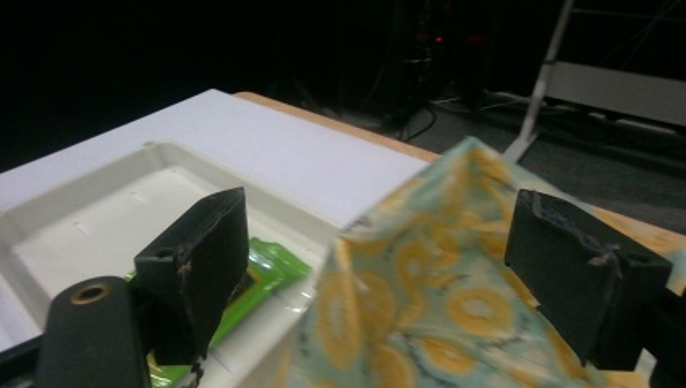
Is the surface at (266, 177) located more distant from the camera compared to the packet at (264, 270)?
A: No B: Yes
B: Yes
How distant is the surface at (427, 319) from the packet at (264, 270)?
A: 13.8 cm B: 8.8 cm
A: 13.8 cm
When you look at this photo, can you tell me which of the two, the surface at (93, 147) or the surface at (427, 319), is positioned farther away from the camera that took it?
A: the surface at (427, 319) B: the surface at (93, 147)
B: the surface at (93, 147)
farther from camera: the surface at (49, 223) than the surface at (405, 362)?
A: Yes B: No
A: Yes
